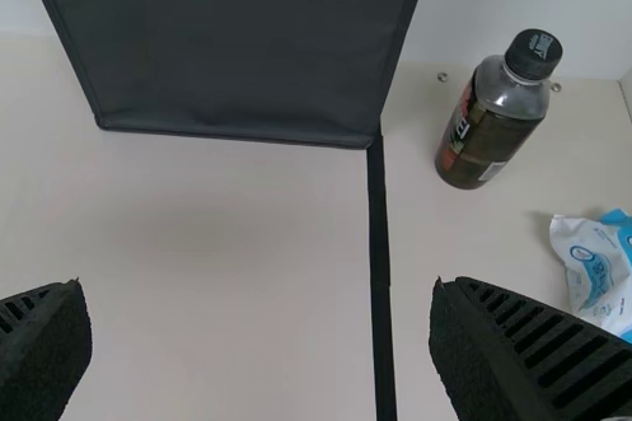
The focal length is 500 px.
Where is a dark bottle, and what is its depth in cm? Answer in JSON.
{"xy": [502, 106], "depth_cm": 41.7}
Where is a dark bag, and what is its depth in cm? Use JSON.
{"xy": [267, 48], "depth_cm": 42.9}
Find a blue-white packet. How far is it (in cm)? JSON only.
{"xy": [618, 281], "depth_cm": 42.4}
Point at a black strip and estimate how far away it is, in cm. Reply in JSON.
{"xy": [378, 214], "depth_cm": 50.7}
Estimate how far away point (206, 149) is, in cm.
52.4
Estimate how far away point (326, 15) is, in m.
0.398
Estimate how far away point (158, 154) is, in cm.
51.7
